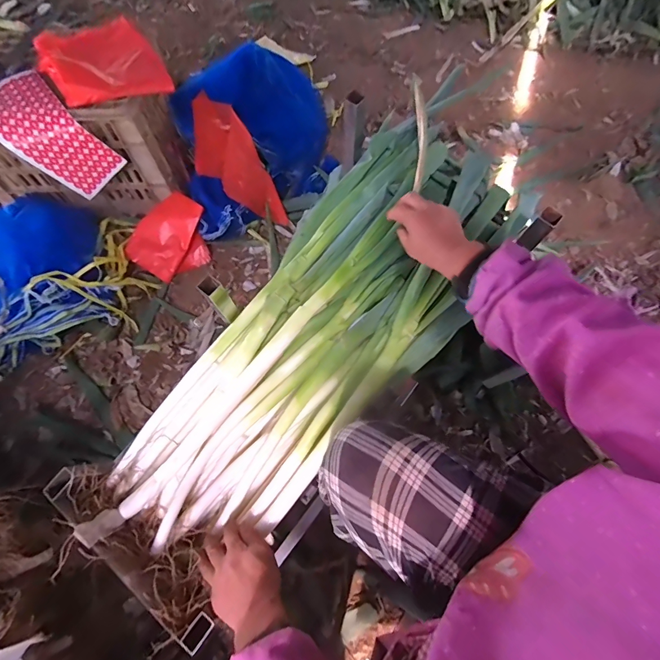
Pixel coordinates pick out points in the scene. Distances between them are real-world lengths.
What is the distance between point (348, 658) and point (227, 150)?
111.7 centimetres

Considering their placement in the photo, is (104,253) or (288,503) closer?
(288,503)

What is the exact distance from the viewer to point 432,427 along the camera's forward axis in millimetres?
847

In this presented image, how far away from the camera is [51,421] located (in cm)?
84.7

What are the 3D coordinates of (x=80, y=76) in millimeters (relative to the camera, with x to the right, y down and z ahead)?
(-531, -541, 784)

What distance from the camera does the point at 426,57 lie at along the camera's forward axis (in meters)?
1.458

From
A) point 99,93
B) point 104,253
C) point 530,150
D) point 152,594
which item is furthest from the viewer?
point 530,150

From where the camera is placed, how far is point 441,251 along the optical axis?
481 millimetres

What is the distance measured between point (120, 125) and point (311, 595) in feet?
3.529

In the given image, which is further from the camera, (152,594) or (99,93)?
(99,93)

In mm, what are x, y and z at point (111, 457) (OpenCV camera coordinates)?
(-486, 284, 819)

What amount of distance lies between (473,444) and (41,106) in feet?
3.951

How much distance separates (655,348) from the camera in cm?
29.7

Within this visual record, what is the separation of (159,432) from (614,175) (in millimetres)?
1401

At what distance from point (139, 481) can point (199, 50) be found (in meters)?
1.590

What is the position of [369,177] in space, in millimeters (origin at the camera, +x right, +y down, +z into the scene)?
(65, -249, 601)

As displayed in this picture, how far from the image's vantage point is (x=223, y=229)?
96.1cm

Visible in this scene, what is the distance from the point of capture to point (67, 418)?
853 mm

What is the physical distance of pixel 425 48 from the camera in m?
1.439

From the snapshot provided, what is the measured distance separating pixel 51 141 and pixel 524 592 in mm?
1115

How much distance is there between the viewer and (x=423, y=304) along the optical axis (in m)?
0.550

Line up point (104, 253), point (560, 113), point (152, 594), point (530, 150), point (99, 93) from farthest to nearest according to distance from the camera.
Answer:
point (560, 113) > point (530, 150) > point (104, 253) > point (99, 93) > point (152, 594)

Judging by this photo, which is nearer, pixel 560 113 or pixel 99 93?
pixel 99 93
